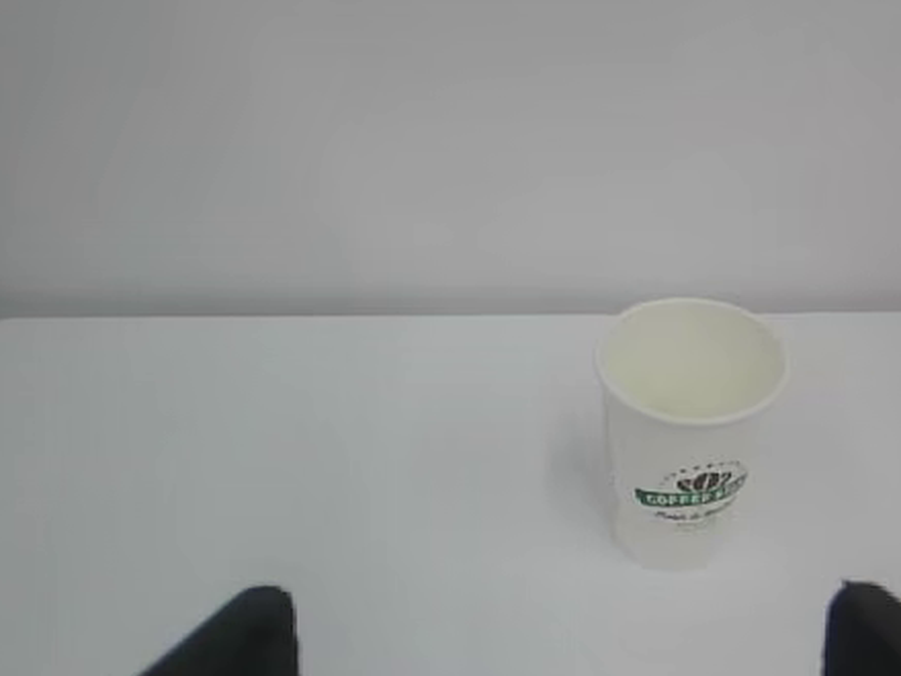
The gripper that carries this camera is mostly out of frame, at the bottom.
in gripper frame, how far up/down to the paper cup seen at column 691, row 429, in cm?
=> Down by 9.6 centimeters.
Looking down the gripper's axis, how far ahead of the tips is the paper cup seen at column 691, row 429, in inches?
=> Roughly 11.8 inches.
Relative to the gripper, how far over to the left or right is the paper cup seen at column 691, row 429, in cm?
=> Right by 5.9 centimeters.
